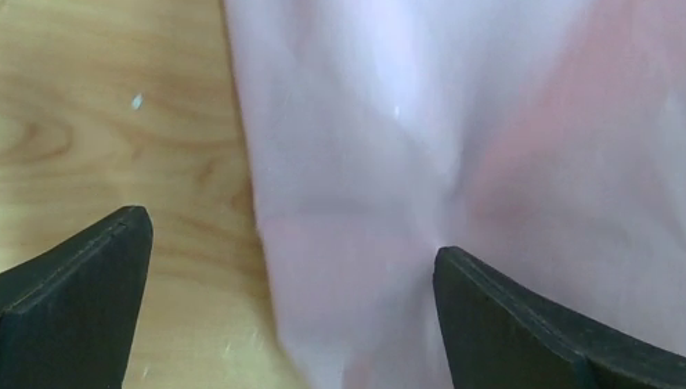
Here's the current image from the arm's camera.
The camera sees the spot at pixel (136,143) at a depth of 16 cm.
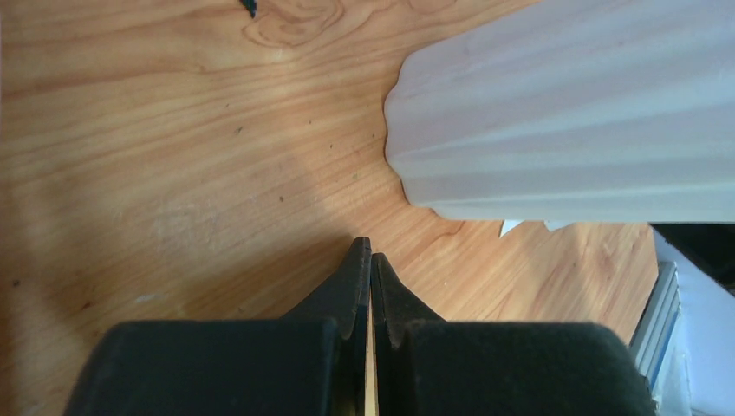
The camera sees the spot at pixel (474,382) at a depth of 3 cm.
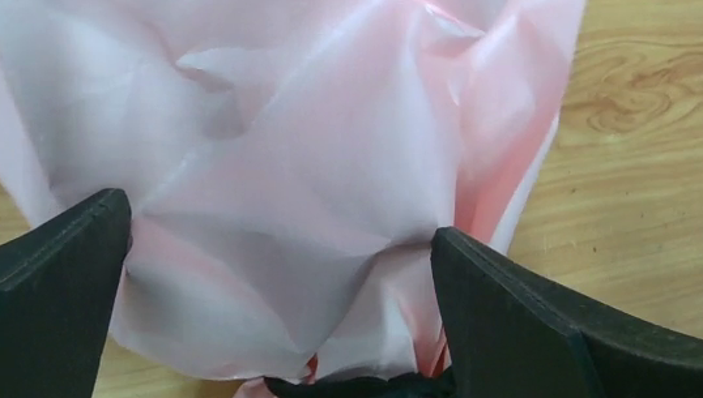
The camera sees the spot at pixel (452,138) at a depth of 15 cm.
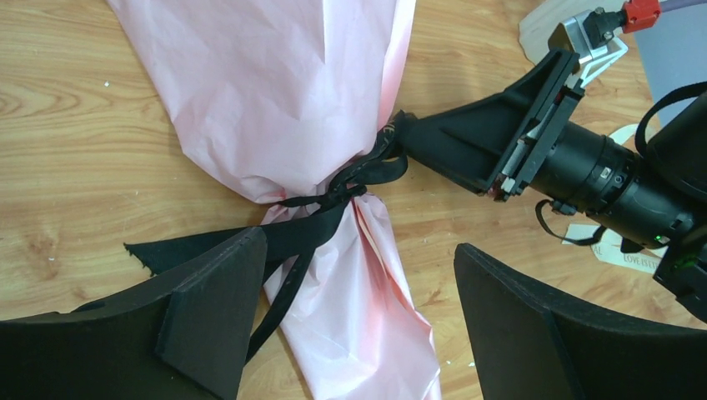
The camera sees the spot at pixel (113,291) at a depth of 22 cm.
